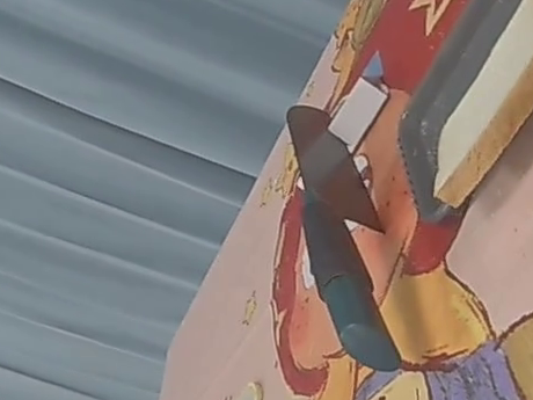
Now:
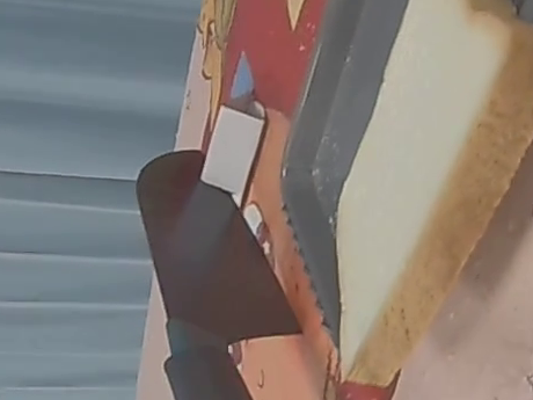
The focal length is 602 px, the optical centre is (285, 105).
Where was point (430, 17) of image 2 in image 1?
[523, 20]
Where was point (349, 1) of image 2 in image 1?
[473, 20]
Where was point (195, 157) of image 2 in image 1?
[323, 114]
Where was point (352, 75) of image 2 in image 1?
[466, 61]
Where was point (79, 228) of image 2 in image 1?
[153, 193]
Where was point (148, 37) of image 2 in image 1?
[271, 44]
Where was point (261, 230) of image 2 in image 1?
[365, 170]
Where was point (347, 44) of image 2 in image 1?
[467, 42]
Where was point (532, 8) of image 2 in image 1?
out of view
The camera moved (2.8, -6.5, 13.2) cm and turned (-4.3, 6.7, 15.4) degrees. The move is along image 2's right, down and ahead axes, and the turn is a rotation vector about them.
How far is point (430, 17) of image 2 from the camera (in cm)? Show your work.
Match in image 1: (523, 20)
Lens distortion: too large to triangulate
Estimated depth ~ 14.3 cm
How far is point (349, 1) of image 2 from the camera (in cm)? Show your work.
Match in image 1: (473, 20)
Lens distortion: too large to triangulate
Estimated depth ~ 22.2 cm
